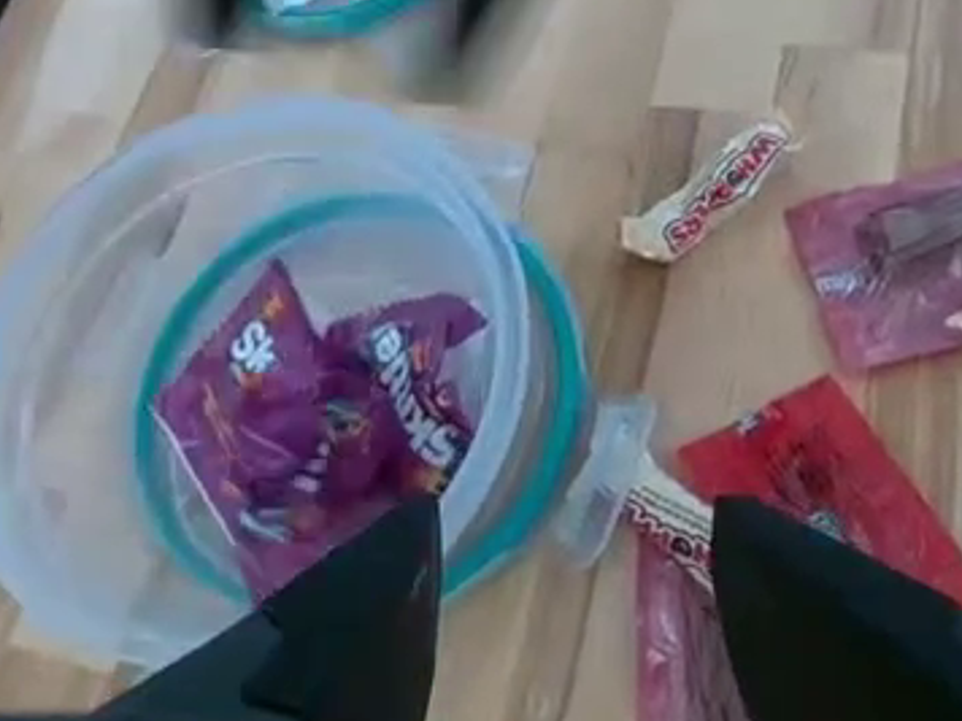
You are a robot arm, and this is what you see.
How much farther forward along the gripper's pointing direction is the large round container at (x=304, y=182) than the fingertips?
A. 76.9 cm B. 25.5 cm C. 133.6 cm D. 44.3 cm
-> B
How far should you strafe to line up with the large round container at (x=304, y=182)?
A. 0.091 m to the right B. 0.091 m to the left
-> B
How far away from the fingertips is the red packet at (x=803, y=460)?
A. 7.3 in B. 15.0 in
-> A
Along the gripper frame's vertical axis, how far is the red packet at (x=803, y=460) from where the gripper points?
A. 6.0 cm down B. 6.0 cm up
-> A
